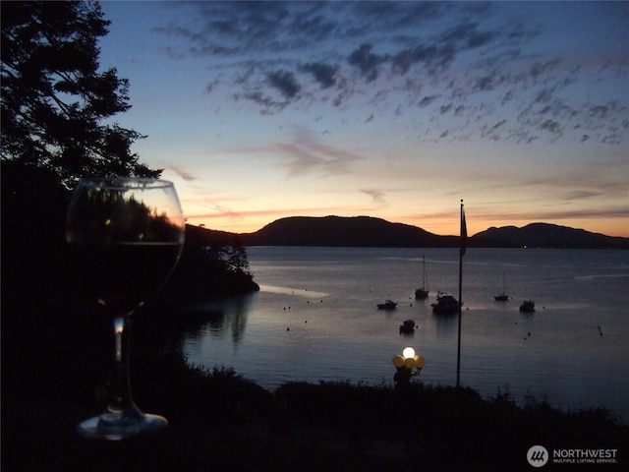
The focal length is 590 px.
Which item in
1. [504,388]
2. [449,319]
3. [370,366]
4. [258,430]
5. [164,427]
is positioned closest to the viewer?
[164,427]

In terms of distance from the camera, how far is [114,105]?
1441cm

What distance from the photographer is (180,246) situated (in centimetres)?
113

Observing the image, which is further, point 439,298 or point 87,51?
point 439,298

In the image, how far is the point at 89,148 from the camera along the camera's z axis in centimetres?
1409

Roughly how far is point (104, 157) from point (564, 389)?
90.1 ft

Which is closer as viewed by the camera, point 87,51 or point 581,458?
point 581,458

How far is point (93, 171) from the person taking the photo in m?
14.0

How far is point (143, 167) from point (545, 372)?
99.4ft

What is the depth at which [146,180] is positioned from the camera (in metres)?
1.04

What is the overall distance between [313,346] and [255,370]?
371 inches

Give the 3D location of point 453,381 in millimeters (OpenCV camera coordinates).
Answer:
(7482, 7799, 31656)

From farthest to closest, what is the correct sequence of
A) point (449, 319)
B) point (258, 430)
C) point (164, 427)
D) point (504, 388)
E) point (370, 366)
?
point (449, 319), point (370, 366), point (504, 388), point (258, 430), point (164, 427)

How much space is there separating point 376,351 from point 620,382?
15.4 meters

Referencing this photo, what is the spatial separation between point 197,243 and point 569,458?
91.9 ft

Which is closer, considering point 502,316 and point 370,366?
point 370,366

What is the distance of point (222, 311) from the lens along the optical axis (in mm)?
65938

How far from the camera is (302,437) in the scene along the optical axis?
11.1 metres

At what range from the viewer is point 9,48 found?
487 inches

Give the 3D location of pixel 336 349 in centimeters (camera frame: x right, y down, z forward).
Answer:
(160, 819, 4247)

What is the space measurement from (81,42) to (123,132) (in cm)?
231

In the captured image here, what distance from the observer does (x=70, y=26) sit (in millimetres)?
13289

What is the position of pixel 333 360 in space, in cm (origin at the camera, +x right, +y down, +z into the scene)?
(127, 823, 3897)
